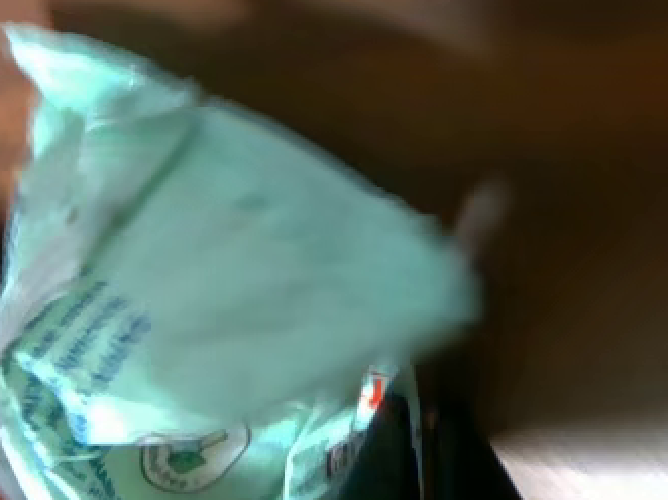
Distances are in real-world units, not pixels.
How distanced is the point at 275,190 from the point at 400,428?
3.5cm

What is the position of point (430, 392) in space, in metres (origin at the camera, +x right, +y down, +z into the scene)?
(0.014, 0.021, 0.095)

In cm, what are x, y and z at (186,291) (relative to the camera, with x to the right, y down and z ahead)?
(-2.0, 0.6, 9.3)

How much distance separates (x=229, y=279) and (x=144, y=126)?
0.026 metres

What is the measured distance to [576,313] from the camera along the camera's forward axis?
80 mm

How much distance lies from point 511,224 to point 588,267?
0.011 metres

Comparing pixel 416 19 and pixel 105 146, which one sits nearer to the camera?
pixel 416 19

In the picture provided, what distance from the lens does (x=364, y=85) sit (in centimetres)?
8.1

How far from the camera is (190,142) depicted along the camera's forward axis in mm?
93

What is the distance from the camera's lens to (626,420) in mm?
83

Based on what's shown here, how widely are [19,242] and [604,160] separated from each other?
8.7cm

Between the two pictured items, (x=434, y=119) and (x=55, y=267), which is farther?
(x=55, y=267)

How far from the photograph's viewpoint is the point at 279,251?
90mm

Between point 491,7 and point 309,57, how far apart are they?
25 millimetres

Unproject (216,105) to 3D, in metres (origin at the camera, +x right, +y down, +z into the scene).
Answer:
(-0.016, -0.020, 0.093)

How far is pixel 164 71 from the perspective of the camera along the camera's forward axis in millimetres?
97

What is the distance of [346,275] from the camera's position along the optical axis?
0.088m

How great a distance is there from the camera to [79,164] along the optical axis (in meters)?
0.101

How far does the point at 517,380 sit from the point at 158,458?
2.16 inches

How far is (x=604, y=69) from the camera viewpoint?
0.218ft
